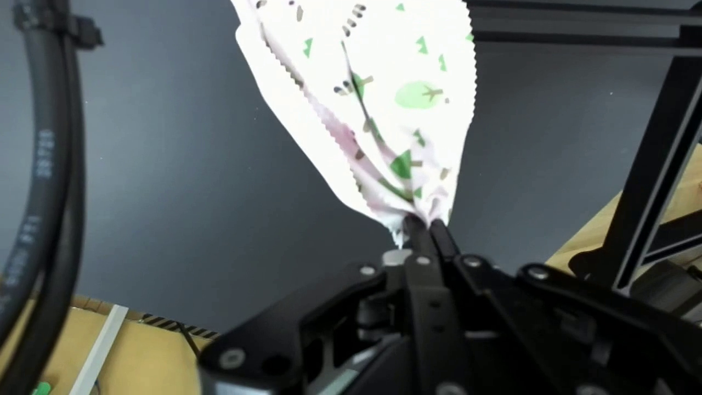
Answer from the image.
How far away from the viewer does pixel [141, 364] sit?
1208 mm
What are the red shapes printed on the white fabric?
The printed shapes are green and brown, not red.
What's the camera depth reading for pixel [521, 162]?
501 mm
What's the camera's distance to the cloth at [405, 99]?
160 mm
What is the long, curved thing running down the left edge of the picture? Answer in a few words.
Black cables
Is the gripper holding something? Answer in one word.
Yes
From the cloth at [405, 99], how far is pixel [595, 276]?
300 mm
